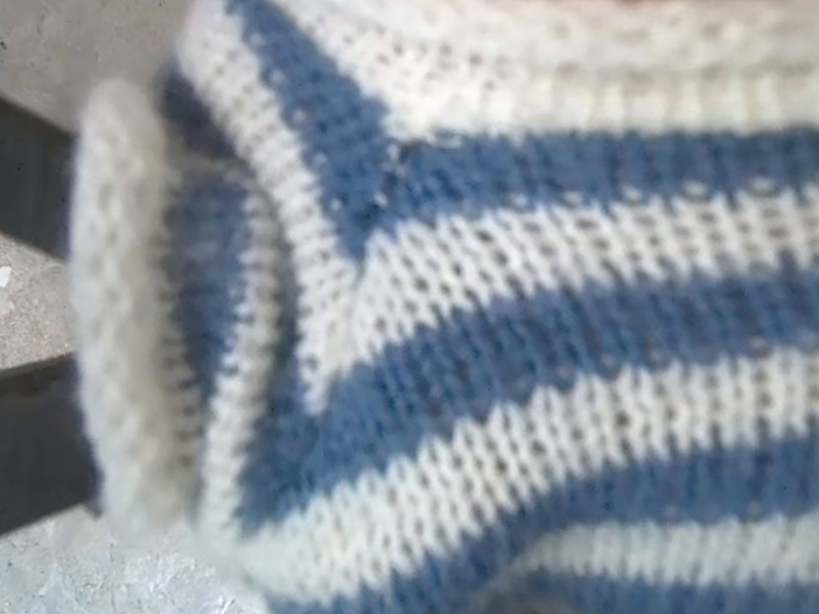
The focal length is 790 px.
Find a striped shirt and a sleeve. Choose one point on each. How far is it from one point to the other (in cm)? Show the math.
Striped shirt: pixel (587, 274), depth ≈ 6.1 cm
Sleeve: pixel (175, 231), depth ≈ 6.7 cm
Gap across the image ≈ 3.4 cm
Depth gap = 6.7 − 6.1 = 0.6 cm
Straight-line distance = √(gap across the image² + depth gap²) = √(3.4² + 0.6²) = 3.5 cm
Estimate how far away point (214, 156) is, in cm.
6.8
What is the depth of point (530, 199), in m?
0.061
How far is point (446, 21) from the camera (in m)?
0.061
